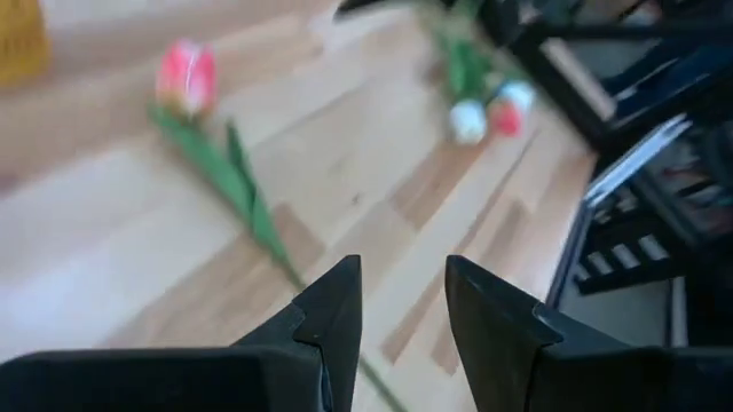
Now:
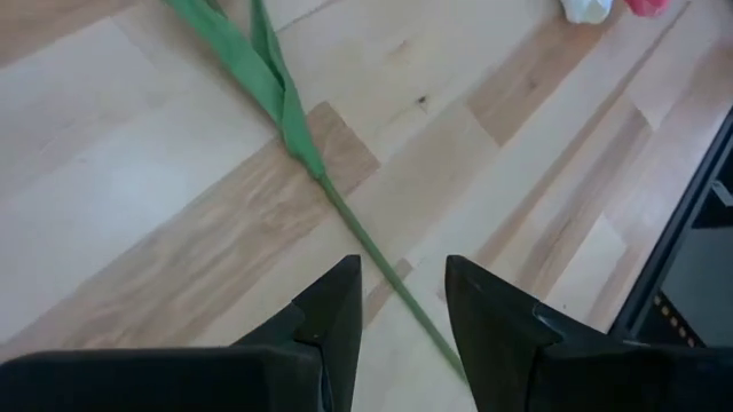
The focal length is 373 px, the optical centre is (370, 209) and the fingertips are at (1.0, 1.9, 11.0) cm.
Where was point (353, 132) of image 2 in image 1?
[306, 224]
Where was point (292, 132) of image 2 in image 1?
[261, 223]
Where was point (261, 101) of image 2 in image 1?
[236, 200]
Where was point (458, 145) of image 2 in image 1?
[385, 232]
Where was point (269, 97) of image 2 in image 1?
[242, 199]
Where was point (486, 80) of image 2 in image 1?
[401, 186]
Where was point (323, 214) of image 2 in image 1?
[283, 288]
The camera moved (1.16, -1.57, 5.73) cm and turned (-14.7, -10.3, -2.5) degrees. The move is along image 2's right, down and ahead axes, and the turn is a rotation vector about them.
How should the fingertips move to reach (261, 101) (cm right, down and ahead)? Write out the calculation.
In image 1: (236, 200)
Lens distortion: small
Without the rotation = (236, 200) rotated by (14.7, 10.3, 2.5) degrees = (307, 100)
Disparity in x = 307 - 261 = 46 px
Pixels from centre = 307 - 370 = -63 px
Depth = (focal length * move right - pixels from centre * move ahead) / disparity = (373 * 1.16 - (-63) * 5.73) / 46 = (432.68 - (-360.99)) / 46 = 793.67 / 46 = 17.3 cm
Right of the camera = (x - centre x) * depth / focal length = (261 - 370) * 17.3 / 373 = -5.1 cm
Down from the camera = (y - centre y) * depth / focal length = (101 - 209) * 17.3 / 373 = -5.0 cm
From the fingertips = (right, down, depth) - fingertips = (-5.1, -5.0, 17.3) - (1.0, 1.9, 11.0) = (-6.1, -6.9, 6.3) cm
Is that point where the fingertips would close? no
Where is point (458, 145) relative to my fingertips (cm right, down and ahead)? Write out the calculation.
In image 1: (385, 232)
Lens distortion: small
Without the rotation = (385, 232) rotated by (14.7, 10.3, 2.5) degrees = (456, 137)
Disparity in y = 137 - 145 = -8 px, too small to triangulate
Depth ≈ 22.6 cm
Right of the camera = (x - centre x) * depth / focal length = (458 - 370) * 22.6 / 373 = 5.3 cm
Down from the camera = (y - centre y) * depth / focal length = (145 - 209) * 22.6 / 373 = -3.9 cm
From the fingertips = (right, down, depth) - fingertips = (5.3, -3.9, 22.6) - (1.0, 1.9, 11.0) = (4.3, -5.8, 11.6) cm
Is that point where the fingertips would close? no
